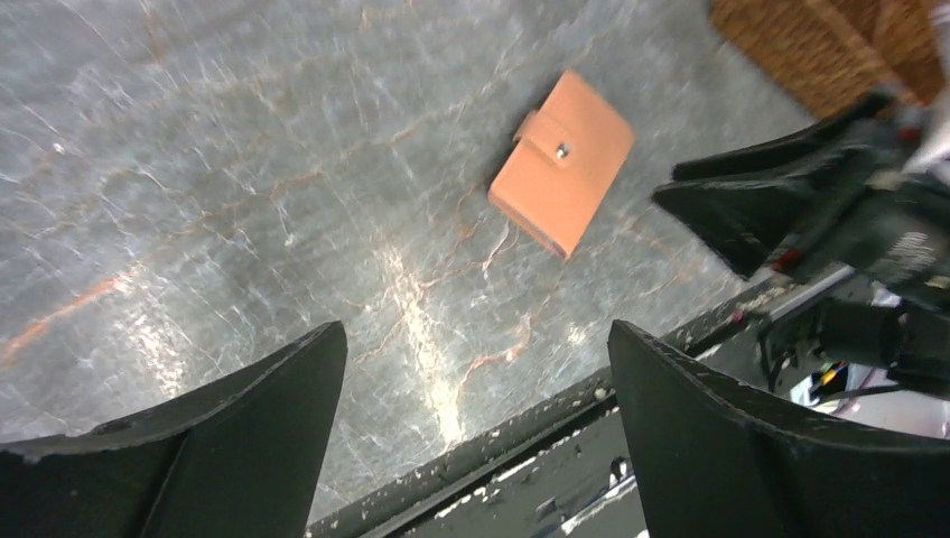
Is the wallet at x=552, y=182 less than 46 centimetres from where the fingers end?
Yep.
